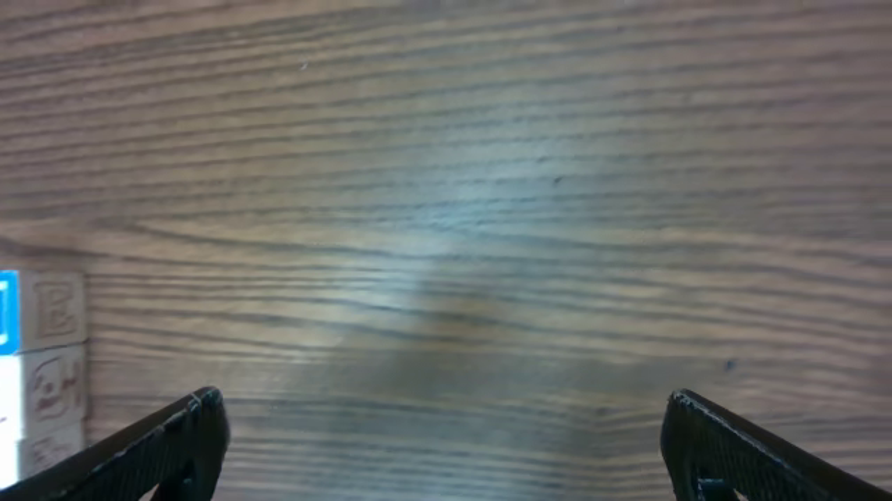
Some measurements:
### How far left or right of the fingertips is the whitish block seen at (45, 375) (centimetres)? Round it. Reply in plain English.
To line the gripper up with the whitish block seen at (45, 375), it needs to move 15 centimetres to the left.

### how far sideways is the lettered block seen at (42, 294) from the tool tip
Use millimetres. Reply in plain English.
The TCP must translate sideways to align with the lettered block seen at (42, 294), by 151 millimetres to the left.

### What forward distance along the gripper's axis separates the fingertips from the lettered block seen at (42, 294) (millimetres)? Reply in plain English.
Only counting the approach direction, the lettered block seen at (42, 294) is forward of the fingertip plane by 74 millimetres.

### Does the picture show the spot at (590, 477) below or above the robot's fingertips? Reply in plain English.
In the picture, the spot at (590, 477) is below the robot's fingertips.

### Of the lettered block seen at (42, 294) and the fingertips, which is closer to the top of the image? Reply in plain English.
The lettered block seen at (42, 294) is closer to the top edge than the fingertips.

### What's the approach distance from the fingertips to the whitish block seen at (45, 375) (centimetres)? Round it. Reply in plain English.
Along where the gripper points, the separation between its tips and the whitish block seen at (45, 375) is 6 centimetres.

